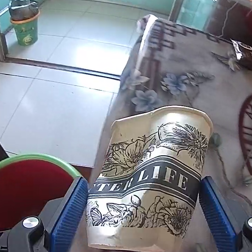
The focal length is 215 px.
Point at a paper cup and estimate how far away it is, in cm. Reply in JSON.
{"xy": [154, 178], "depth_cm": 10.0}
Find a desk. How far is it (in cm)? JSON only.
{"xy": [154, 88], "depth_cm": 42.5}
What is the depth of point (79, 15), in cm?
200.0
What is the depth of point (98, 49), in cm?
167.5
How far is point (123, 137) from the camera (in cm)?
12.4
